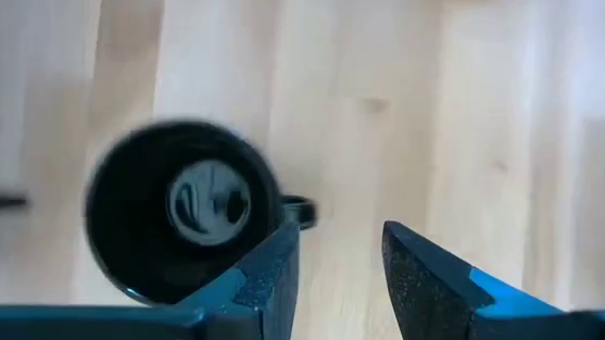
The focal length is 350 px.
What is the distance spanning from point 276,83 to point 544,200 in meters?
0.26

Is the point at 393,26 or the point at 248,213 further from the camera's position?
the point at 393,26

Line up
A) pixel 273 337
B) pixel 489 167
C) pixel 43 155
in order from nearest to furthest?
pixel 273 337 → pixel 43 155 → pixel 489 167

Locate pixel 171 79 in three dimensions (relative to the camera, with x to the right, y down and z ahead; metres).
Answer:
(-0.105, -0.072, 0.282)

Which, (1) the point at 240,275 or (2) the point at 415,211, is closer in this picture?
(1) the point at 240,275

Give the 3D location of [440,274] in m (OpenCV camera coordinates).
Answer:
(0.028, 0.021, 0.070)

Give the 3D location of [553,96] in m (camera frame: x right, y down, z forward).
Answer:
(0.227, -0.067, 0.313)

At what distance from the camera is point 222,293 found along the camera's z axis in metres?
0.06

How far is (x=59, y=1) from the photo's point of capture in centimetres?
27.5

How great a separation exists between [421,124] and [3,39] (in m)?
0.34

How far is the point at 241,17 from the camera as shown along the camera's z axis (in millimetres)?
288

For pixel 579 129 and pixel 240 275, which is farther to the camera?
pixel 579 129

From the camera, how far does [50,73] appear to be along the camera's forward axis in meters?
0.27

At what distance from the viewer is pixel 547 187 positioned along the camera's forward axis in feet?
1.02

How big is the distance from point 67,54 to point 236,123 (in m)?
0.14

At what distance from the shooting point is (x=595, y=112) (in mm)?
317

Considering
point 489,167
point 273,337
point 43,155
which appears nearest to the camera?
point 273,337

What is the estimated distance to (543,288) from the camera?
30.8 cm

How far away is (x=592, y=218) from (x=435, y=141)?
166 millimetres

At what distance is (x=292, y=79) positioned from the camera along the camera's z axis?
0.954 feet

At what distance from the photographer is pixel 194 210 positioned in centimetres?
27.5

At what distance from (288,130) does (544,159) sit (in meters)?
0.23

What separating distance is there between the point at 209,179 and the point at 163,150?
0.166ft
